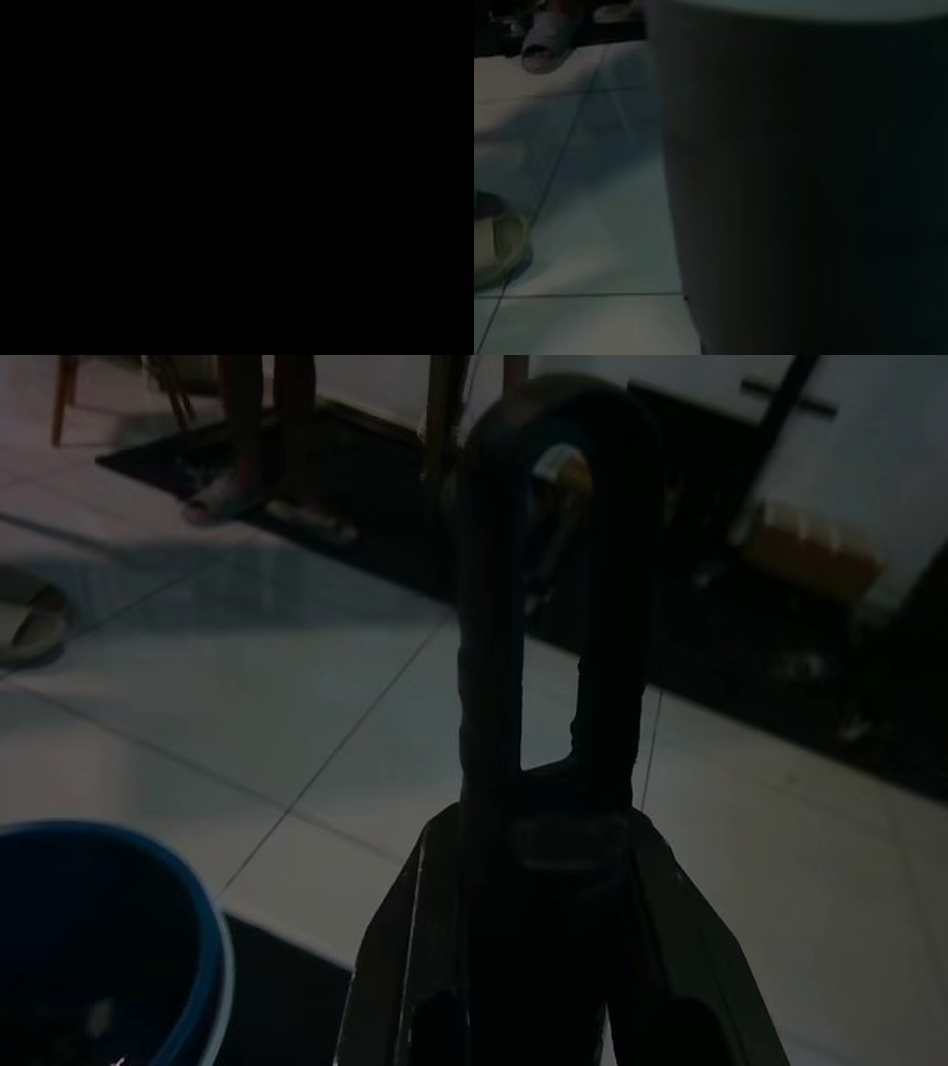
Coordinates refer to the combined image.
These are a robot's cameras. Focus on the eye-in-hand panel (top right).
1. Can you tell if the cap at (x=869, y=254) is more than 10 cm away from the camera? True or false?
False
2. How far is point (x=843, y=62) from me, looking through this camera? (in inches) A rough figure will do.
About 2 in
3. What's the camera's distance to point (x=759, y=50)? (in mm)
About 59 mm
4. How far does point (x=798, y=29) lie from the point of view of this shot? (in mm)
About 56 mm
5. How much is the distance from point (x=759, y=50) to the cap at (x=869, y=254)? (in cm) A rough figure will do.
About 2 cm
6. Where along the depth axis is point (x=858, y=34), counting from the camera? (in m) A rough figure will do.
About 0.05 m
